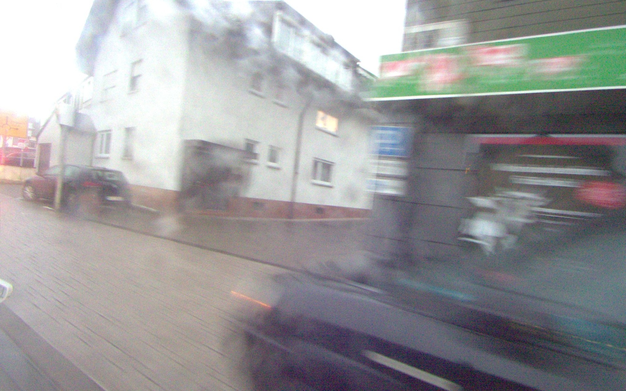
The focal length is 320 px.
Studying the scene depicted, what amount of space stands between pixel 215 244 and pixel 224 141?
6.01m

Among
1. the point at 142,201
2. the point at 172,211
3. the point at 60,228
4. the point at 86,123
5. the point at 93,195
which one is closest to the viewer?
the point at 60,228

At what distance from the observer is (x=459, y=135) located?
5066 mm

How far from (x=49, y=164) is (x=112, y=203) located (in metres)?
9.36

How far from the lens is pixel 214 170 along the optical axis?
12.6 m

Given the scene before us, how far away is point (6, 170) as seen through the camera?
17.4 m

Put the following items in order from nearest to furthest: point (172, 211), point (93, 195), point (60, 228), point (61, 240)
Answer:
point (61, 240) → point (60, 228) → point (93, 195) → point (172, 211)

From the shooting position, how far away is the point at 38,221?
7.96 m

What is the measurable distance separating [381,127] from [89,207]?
435 inches

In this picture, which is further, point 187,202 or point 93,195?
point 187,202

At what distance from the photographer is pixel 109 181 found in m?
10.6

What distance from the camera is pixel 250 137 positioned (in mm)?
13610

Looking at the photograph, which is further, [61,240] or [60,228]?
[60,228]

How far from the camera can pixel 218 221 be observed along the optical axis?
449 inches

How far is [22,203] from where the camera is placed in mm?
10716

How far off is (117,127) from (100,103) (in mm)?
2911

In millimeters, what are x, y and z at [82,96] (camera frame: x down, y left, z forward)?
(-10924, 24355, 33811)

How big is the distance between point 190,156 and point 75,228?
183 inches

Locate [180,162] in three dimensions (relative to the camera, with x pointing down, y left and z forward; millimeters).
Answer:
(-1420, 4722, 11360)

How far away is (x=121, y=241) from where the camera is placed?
268 inches

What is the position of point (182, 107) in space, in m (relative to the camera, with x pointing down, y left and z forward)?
(-3.26, 4.61, 11.25)

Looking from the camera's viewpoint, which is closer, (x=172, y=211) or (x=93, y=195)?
(x=93, y=195)

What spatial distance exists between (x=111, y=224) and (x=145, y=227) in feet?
2.61
